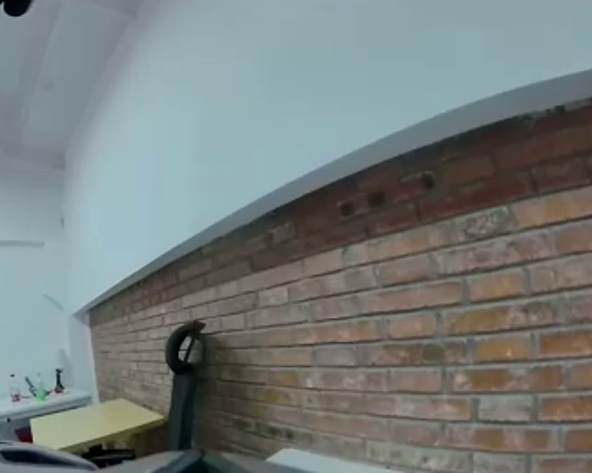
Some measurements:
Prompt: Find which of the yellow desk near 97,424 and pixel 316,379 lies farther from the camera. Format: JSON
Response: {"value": "yellow desk near 97,424"}

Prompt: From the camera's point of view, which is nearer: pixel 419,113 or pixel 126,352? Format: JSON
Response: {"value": "pixel 419,113"}

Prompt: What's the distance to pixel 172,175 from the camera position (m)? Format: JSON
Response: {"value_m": 0.903}

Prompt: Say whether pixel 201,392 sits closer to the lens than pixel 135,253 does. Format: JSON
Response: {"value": true}

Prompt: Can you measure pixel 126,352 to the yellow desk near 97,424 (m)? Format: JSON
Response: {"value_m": 0.500}

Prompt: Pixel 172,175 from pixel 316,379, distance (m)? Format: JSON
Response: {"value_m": 0.791}

